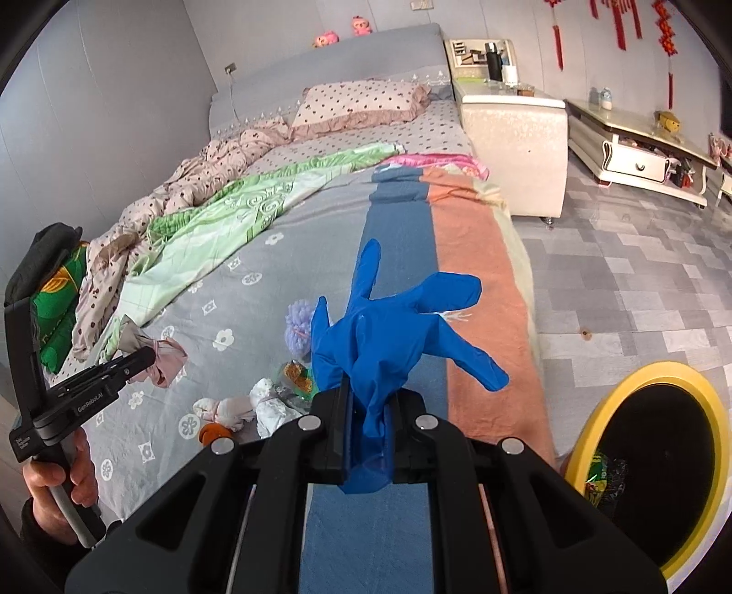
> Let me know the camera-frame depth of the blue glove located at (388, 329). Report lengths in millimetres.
114 mm.
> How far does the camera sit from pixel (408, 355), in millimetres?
107 mm.
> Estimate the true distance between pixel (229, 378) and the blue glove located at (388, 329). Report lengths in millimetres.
358 mm.
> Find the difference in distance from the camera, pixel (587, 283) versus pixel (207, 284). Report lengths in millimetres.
295 mm.
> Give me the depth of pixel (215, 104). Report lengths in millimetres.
1805 mm.
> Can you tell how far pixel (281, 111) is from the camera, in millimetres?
1648 mm.
